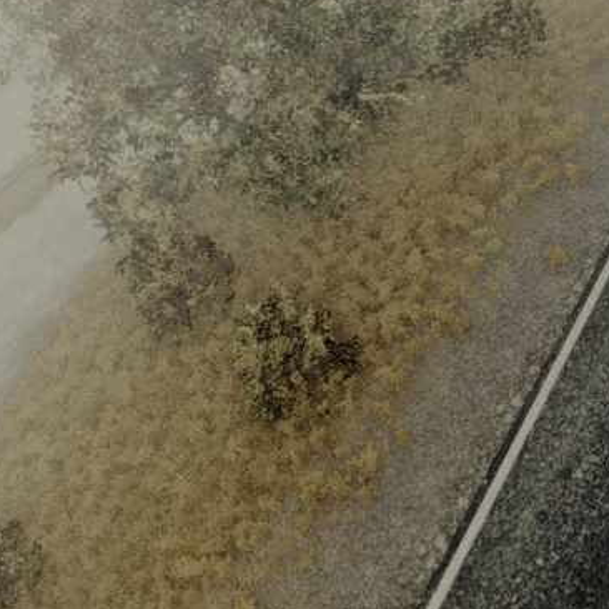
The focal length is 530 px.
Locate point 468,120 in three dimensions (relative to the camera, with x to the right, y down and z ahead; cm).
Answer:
(510, -580, 1658)

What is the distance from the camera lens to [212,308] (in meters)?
15.9

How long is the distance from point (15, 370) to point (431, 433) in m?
15.1

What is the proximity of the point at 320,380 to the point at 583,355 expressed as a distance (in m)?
5.30

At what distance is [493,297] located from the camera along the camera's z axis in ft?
39.5

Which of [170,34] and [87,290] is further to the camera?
[87,290]

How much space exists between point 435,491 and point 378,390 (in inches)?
97.0

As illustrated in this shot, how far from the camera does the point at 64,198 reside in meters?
27.6

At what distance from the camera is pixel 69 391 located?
52.4 feet

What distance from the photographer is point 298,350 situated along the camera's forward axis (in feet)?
37.0

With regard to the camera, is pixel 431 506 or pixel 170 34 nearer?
pixel 431 506

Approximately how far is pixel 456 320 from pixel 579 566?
499cm

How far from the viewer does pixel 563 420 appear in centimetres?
974

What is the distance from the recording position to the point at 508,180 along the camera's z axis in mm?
14331

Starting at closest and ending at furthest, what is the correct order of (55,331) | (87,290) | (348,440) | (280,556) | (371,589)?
(371,589)
(280,556)
(348,440)
(55,331)
(87,290)

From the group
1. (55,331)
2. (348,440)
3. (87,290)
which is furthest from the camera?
(87,290)

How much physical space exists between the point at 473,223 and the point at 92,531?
11750 mm

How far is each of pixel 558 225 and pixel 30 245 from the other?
23.2m

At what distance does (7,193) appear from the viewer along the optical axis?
29.3 metres

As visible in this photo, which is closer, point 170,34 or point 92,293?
point 170,34

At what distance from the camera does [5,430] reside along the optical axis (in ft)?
52.2

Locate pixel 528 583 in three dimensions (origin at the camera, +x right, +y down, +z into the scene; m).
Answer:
(3.34, 4.16, 8.46)

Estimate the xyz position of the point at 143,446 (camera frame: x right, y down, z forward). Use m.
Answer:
(-4.05, 3.52, 13.41)
